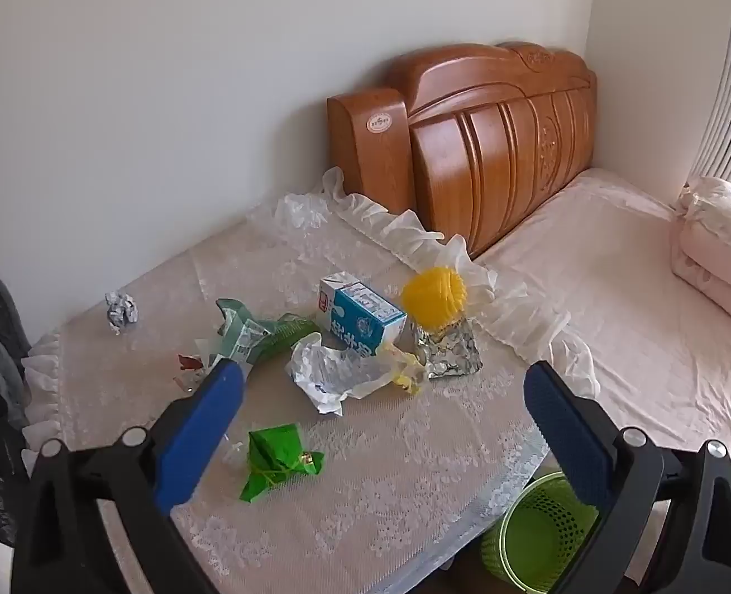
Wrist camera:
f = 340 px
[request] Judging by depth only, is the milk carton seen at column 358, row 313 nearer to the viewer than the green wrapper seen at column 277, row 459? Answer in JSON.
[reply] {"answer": false}
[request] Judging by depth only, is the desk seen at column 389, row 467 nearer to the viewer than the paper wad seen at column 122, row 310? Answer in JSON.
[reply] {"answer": true}
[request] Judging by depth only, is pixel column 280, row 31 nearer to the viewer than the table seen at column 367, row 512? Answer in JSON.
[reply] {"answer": false}
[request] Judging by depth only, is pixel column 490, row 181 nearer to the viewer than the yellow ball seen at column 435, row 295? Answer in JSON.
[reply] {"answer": false}
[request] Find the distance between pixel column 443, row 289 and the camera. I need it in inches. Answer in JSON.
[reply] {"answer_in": 15.9}
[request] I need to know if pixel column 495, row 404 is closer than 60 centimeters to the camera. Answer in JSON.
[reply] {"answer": true}
